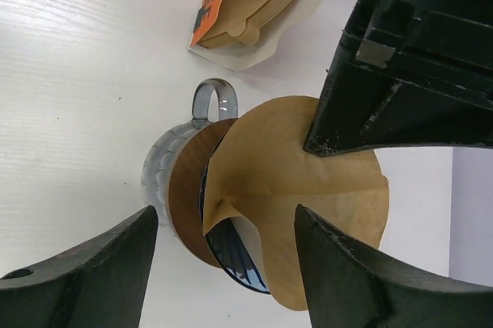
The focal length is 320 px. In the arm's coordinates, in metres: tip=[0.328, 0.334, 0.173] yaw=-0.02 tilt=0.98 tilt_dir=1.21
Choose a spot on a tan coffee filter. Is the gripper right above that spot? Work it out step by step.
Tan coffee filter: at (261, 175)
Going straight down, the gripper lands at: (225, 215)
Gap right in the image ~ 0.036 m
Gap up in the image ~ 0.020 m
Image right, in the arm's axes = (cos(yaw), sin(yaw)) = (cos(-0.02), sin(-0.02)) = (1.000, -0.020)
Image up, in the arm's axes = (-sin(yaw), cos(yaw)) = (0.020, 1.000)
Move = gap right * image right + gap up * image up = 0.036 * (1.000, -0.020) + 0.020 * (0.020, 1.000) = (0.036, 0.019) m
New position = tip + move = (0.328, 0.334) + (0.036, 0.019) = (0.364, 0.353) m
Length of the move = sqrt(0.036**2 + 0.019**2) = 0.041 m
Lined up (within 0.02 m)? 0.041 >= 0.02, so no
